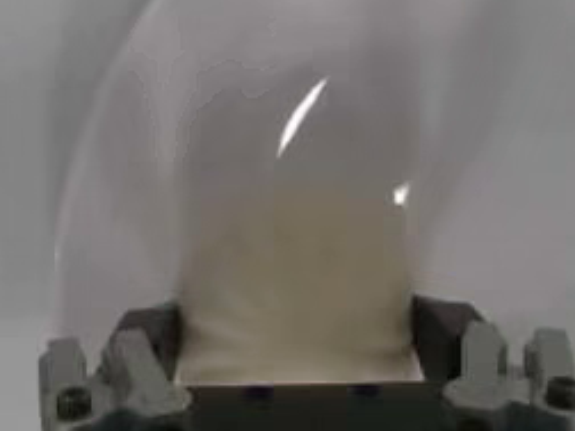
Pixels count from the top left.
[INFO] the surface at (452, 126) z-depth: 23.9 centimeters
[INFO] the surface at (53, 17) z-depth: 23.8 centimeters
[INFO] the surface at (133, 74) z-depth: 21.9 centimeters
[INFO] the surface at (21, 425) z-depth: 25.8 centimeters
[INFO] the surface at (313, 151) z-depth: 23.9 centimeters
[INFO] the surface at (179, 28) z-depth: 21.8 centimeters
